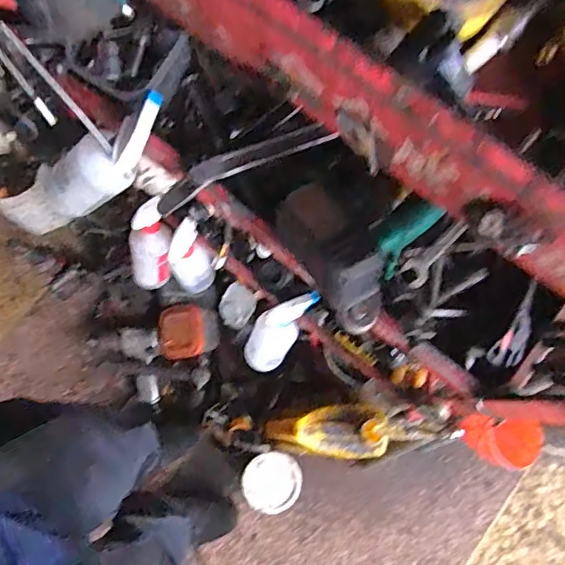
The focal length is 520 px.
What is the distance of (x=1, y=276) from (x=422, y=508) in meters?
1.178

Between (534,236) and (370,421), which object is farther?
(370,421)

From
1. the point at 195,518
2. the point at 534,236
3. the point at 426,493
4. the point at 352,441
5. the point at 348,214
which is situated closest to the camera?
the point at 534,236

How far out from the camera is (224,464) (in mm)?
1234

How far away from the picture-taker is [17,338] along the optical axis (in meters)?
1.289

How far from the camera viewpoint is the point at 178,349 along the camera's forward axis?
1.190 meters

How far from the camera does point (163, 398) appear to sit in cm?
123.3

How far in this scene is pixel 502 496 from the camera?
1216mm

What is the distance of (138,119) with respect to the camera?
539 mm

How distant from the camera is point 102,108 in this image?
1.961 ft

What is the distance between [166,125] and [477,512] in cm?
109.8

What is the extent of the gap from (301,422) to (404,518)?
1.529 feet

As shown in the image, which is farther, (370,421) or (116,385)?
(116,385)

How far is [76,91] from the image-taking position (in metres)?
0.580

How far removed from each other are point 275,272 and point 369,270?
16.22 inches

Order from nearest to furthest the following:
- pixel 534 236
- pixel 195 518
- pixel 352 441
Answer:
pixel 534 236 → pixel 352 441 → pixel 195 518

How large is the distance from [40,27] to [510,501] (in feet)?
4.371

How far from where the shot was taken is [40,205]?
47.63 inches

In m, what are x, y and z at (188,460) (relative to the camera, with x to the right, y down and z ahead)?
(-0.219, 0.415, 1.220)

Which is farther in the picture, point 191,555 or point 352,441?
point 191,555

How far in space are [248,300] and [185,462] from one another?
412 millimetres

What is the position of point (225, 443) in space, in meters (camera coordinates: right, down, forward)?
(-0.128, 0.362, 1.180)

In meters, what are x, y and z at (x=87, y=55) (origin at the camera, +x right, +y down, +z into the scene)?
(-0.215, -0.251, 0.580)
